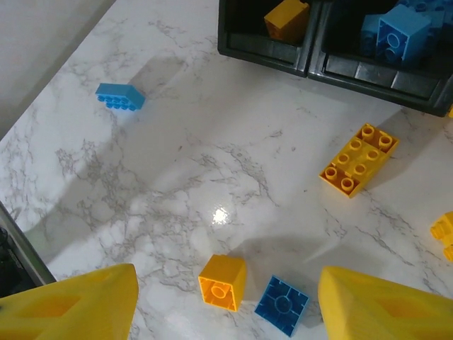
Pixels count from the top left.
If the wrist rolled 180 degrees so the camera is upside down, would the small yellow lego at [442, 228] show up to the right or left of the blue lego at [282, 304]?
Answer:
left
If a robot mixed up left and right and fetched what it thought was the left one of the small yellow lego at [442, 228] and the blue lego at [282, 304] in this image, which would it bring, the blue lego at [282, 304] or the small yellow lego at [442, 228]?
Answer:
the small yellow lego
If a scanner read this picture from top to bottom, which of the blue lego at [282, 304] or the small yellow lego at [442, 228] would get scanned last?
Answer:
the blue lego
